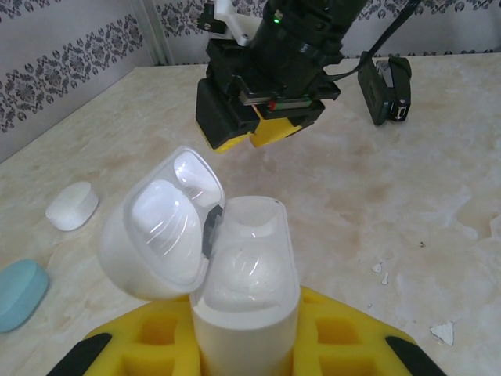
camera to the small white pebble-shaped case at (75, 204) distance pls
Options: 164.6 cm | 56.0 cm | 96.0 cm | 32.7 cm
32.7 cm
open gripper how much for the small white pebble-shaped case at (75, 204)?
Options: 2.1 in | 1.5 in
2.1 in
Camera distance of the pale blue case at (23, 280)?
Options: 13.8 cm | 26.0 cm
26.0 cm
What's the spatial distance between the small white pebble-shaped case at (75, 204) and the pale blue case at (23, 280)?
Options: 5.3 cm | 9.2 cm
9.2 cm
